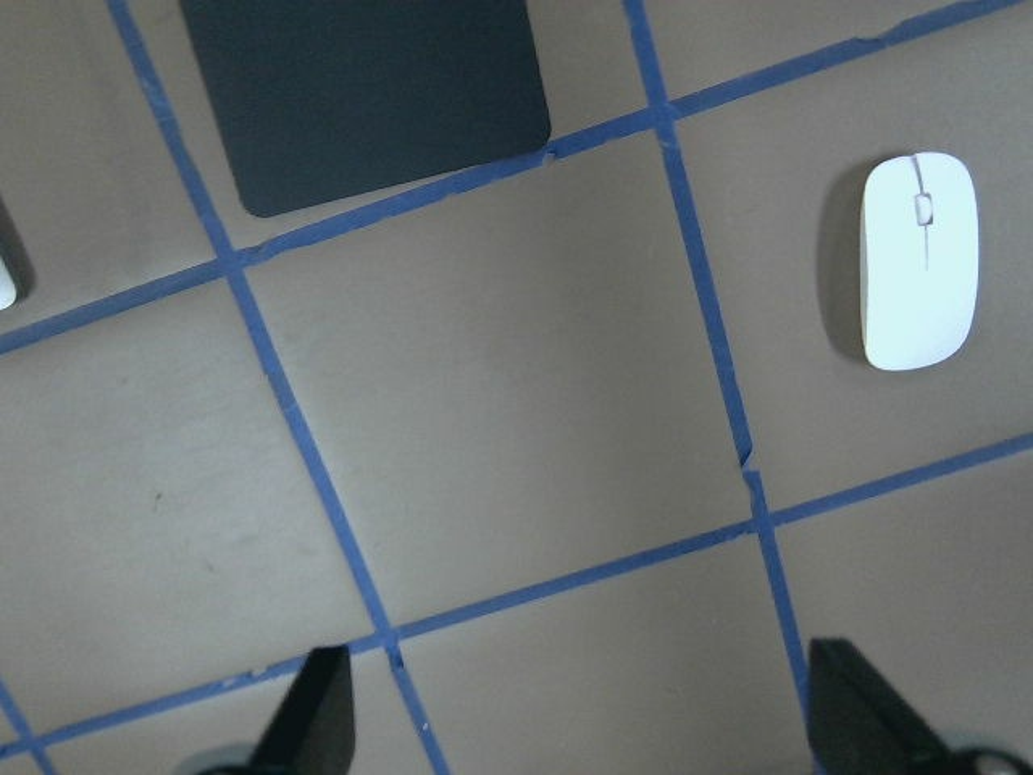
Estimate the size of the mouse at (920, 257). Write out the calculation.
Physical size ~ 11.3 cm
Edge pixels: (920, 152), (920, 367)
Size in the image = 367 - 152 = 215 px
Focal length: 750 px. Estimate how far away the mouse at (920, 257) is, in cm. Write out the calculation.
Distance = focal length * physical size / size in the image = 750 * 11.3 / 215 = 39.4 cm
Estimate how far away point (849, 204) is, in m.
0.395
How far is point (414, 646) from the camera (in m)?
0.466
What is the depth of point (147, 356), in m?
0.411
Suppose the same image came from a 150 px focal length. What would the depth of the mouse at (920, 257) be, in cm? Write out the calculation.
Distance = focal length * physical size / size in the image = 150 * 11.3 / 215 = 7.9 cm
